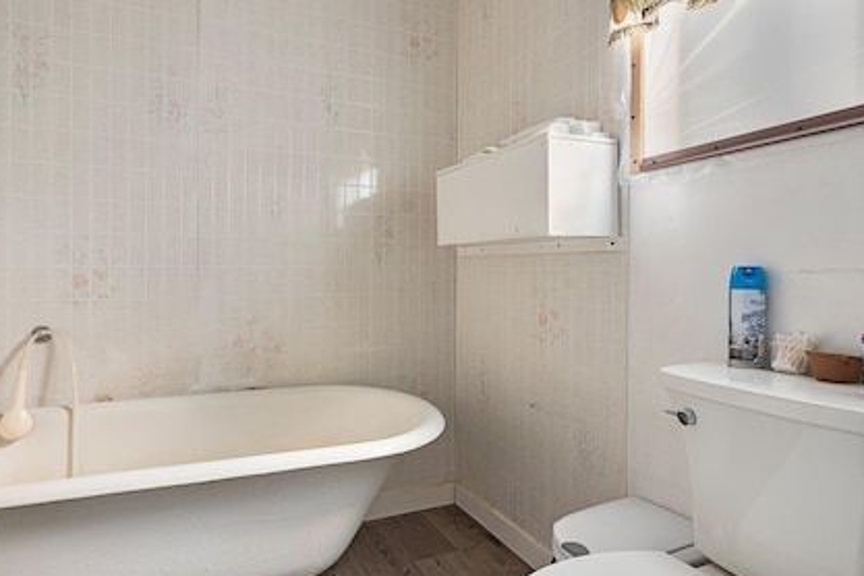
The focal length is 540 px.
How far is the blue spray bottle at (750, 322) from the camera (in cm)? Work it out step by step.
Edge pixels: (748, 264), (748, 367)
Physical size ≈ 22.4 cm
Size in pixels = 367 − 264 = 103 px
Depth = focal length × physical size / size in pixels = 540 × 22.4 / 103 = 117.4 cm
